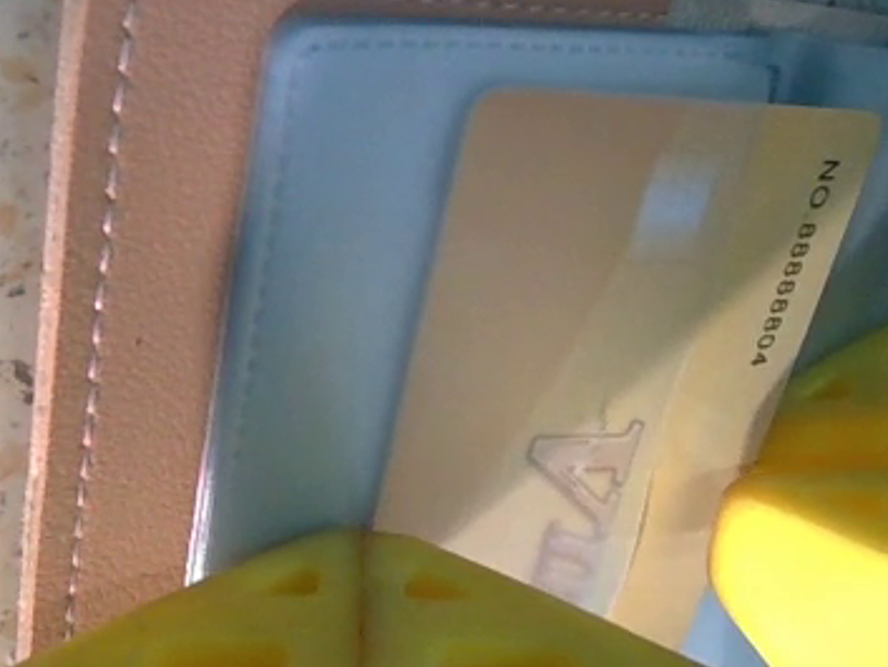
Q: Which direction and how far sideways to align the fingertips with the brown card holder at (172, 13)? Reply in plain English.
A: To be in line with the brown card holder, the fingertips should slide 1.3 centimeters to the left.
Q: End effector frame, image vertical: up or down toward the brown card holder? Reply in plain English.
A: Seen from the hand camera, aiming at the brown card holder calls for a shift up.
